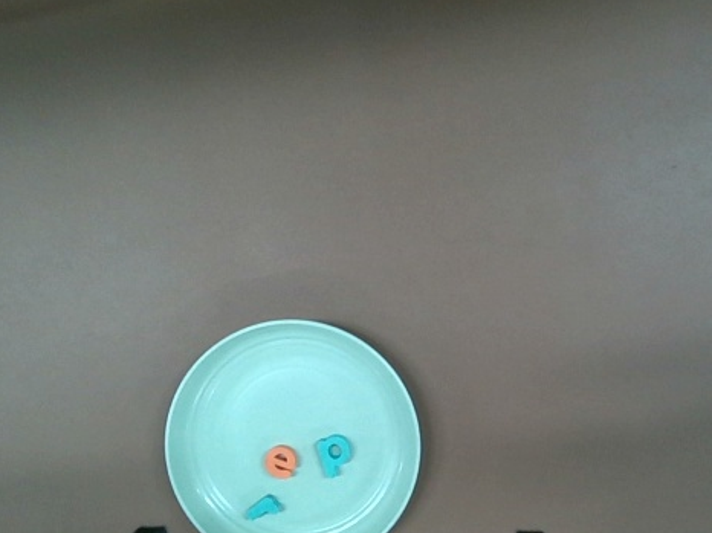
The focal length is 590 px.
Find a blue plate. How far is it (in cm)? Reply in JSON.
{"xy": [295, 384], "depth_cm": 47.5}
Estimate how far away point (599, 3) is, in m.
0.46
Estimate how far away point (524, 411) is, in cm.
47.7
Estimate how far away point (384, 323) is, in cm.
47.6
